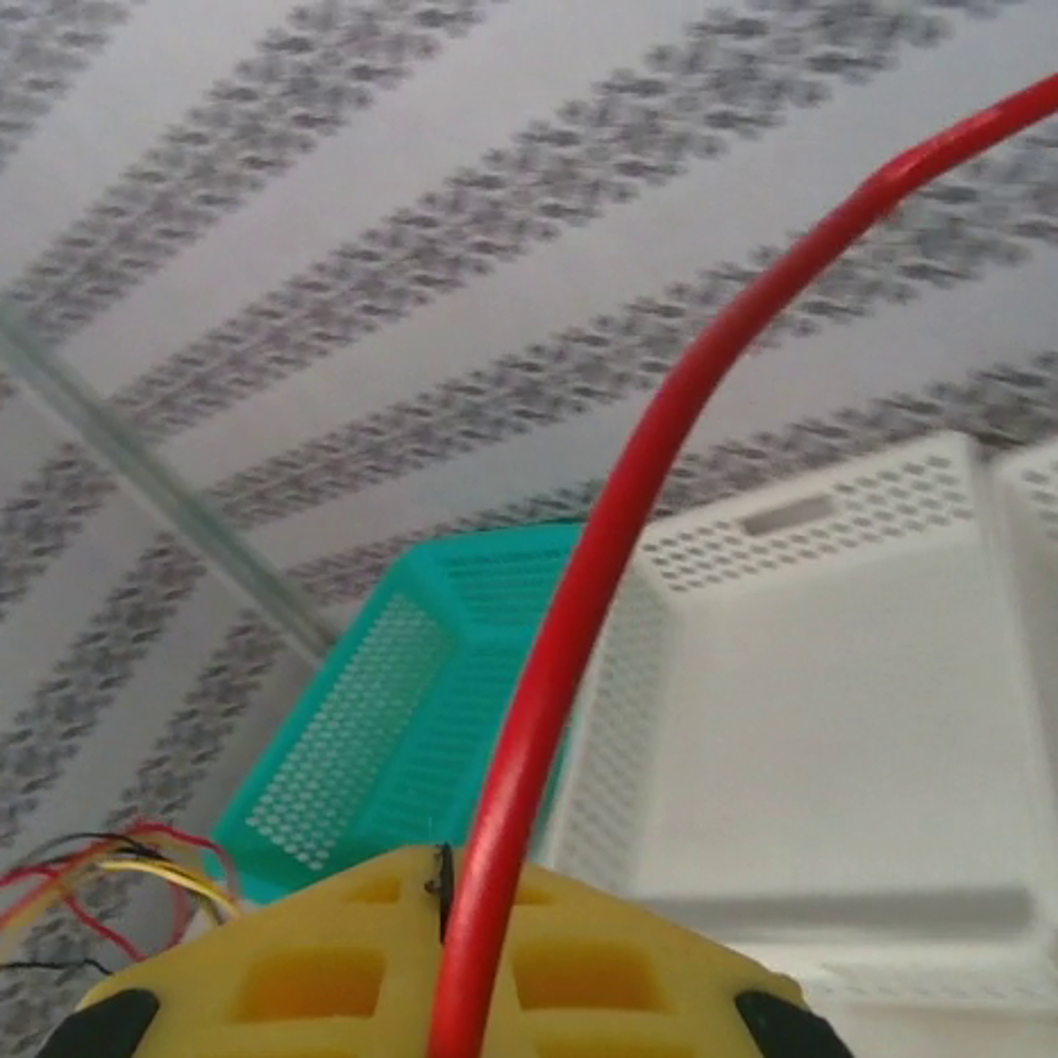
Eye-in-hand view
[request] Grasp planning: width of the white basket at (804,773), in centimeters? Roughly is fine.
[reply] 26 cm
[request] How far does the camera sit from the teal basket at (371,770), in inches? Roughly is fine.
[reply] 32 in
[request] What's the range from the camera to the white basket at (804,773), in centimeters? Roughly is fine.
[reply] 55 cm
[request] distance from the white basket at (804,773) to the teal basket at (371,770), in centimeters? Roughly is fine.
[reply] 39 cm
